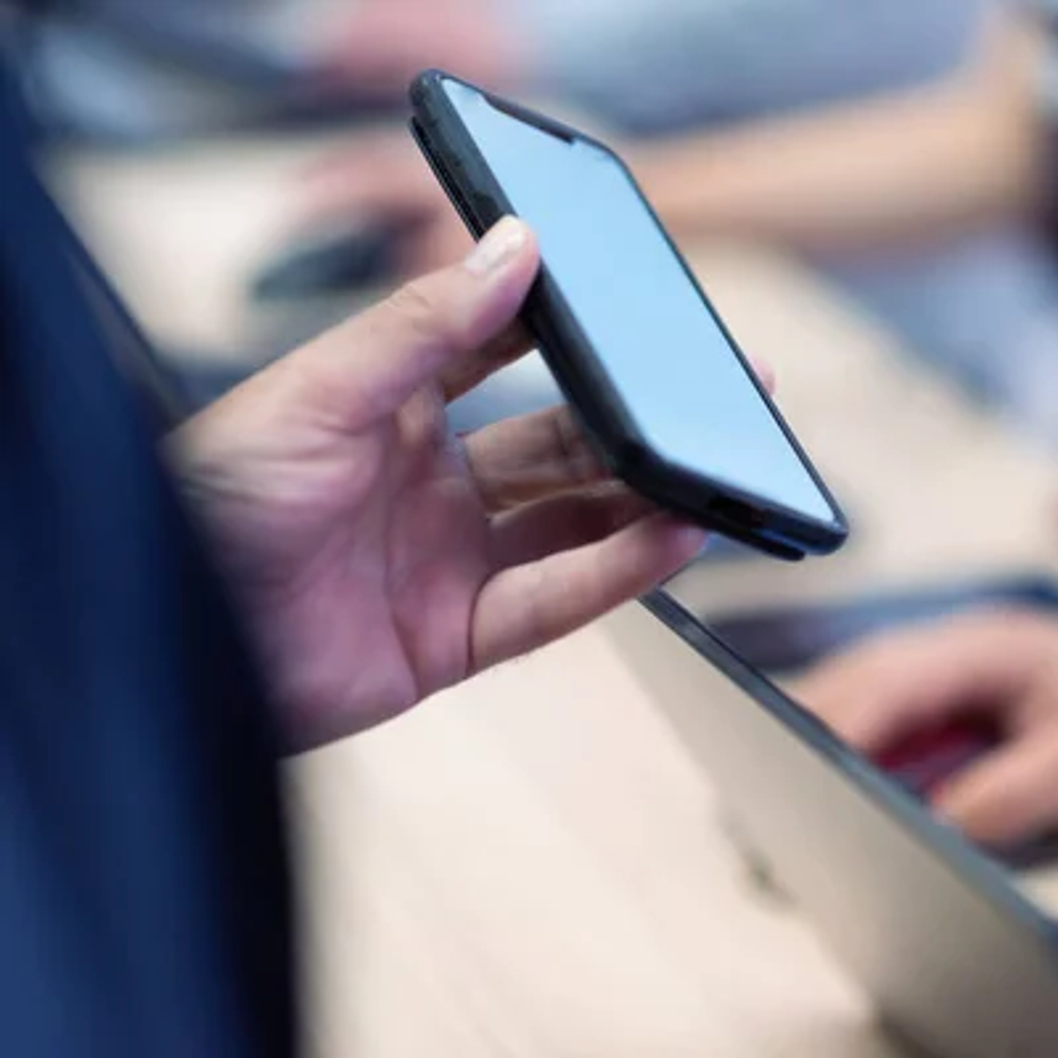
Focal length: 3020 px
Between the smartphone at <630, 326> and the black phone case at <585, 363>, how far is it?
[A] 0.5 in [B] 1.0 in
[B]
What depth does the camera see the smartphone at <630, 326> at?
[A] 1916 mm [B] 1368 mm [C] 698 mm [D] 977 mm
[C]
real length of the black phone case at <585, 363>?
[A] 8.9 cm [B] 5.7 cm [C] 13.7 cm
[C]
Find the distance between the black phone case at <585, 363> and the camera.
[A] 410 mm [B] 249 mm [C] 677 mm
[C]
